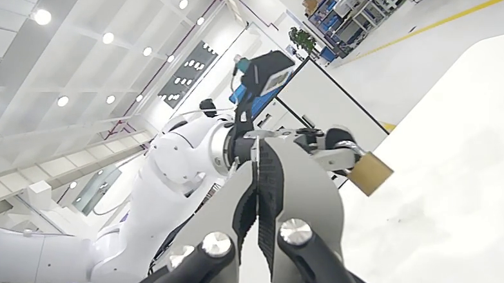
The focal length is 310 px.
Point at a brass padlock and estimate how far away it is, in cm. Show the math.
Position in the image: (375, 171)
Edges: (357, 162), (381, 184)
Size in pixels = √((381 - 357)² + (184 - 162)²) = 33 px
Real size ≈ 3.6 cm
Depth = focal length × real size / size in pixels = 310 × 3.6 / 33 = 33.8 cm
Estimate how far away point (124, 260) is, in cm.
55.3
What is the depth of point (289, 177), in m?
0.116
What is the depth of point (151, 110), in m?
8.050
